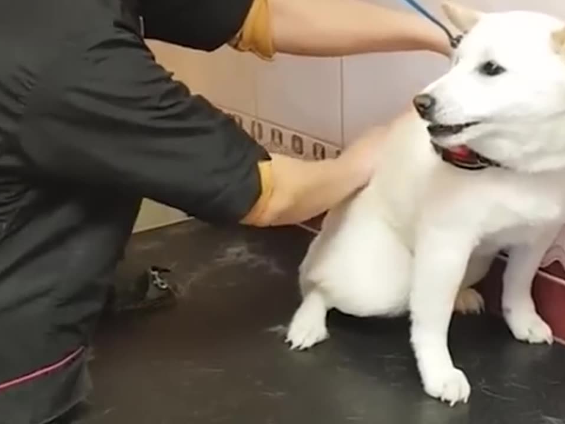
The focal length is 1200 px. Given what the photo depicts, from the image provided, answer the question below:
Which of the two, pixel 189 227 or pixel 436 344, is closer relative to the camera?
pixel 436 344

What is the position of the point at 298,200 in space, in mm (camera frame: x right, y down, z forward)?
(15, -10, 1098)

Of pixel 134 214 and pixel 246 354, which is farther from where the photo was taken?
pixel 246 354

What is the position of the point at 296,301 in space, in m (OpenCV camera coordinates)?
(0.02, 0.10, 1.38)

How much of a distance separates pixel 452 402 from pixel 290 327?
23 centimetres

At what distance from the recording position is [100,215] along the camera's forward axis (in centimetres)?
103

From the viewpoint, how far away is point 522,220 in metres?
1.10

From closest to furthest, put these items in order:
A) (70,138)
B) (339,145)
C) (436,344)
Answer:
(70,138), (436,344), (339,145)

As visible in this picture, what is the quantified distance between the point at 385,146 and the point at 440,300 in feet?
0.60

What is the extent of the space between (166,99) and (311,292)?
0.41 meters

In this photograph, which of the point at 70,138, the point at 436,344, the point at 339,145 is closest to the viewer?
the point at 70,138

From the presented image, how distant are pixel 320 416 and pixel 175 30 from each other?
1.33ft

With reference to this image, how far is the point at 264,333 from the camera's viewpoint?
51.6 inches

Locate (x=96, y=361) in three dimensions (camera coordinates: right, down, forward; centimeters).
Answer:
(-19, 16, 126)

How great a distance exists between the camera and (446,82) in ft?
3.39

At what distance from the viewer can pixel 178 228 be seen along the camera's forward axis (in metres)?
1.66

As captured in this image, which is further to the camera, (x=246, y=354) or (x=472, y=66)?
(x=246, y=354)

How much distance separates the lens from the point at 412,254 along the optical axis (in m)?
1.23

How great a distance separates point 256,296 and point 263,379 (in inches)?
8.5

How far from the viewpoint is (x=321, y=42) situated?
1245 millimetres

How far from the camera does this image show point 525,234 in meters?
1.14

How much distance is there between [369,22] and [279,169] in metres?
0.23

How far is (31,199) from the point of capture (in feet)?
3.24
